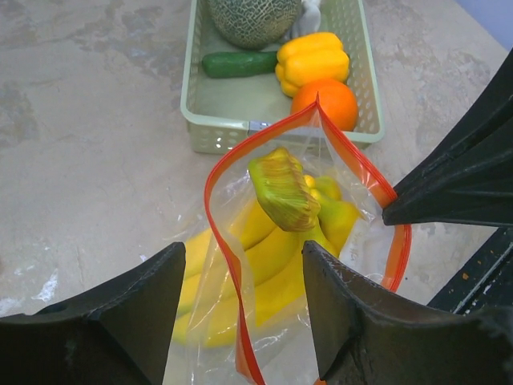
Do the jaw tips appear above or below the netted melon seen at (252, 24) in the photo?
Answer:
below
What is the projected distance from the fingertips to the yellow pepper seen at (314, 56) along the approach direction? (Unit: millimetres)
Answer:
287 millimetres
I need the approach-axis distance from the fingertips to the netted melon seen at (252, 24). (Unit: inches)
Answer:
12 inches
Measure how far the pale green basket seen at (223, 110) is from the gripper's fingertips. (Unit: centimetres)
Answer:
28 centimetres
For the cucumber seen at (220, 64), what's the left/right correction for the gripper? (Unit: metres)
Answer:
left 0.04 metres
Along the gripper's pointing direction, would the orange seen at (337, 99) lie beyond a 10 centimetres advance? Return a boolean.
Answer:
true
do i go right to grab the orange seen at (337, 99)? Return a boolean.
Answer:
true
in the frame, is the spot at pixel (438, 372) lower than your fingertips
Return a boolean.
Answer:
true
